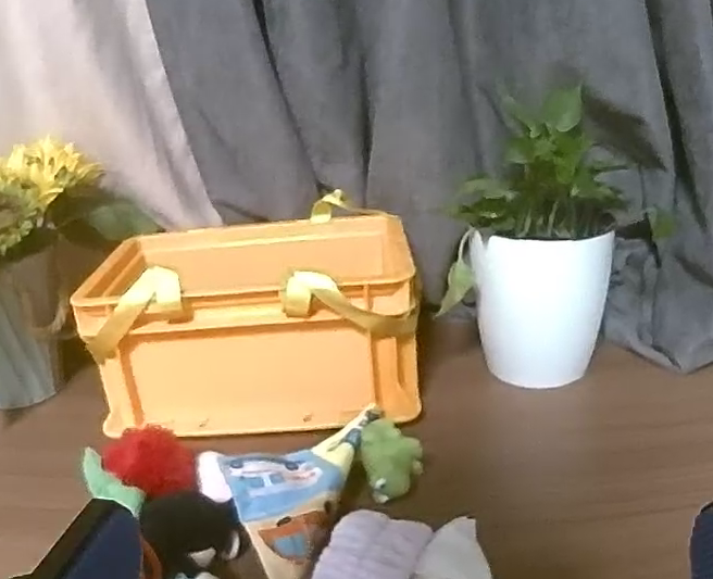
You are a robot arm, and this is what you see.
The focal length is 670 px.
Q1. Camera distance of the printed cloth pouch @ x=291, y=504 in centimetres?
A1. 43.4 cm

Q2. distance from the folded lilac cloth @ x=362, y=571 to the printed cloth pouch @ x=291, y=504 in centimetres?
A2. 8.6 cm

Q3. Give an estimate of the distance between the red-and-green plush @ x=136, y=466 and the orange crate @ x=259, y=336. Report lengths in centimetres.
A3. 15.3 cm

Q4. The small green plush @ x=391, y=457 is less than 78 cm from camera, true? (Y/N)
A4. Y

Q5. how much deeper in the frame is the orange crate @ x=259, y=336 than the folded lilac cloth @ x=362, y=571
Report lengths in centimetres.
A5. 17.9 cm

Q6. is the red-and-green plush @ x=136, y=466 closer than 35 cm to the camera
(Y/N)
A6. N

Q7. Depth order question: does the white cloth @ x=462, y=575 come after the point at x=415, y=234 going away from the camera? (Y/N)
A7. N

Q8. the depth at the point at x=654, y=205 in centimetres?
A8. 63.8 cm

